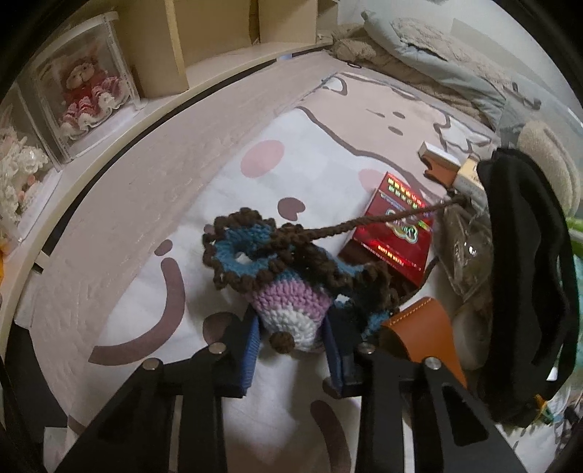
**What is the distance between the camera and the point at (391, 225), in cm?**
13.8

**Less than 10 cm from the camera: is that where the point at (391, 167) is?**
No.

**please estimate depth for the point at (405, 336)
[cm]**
8.6

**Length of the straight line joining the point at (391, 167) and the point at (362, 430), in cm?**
23.3

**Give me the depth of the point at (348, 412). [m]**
0.092

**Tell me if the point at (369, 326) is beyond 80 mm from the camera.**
Yes.

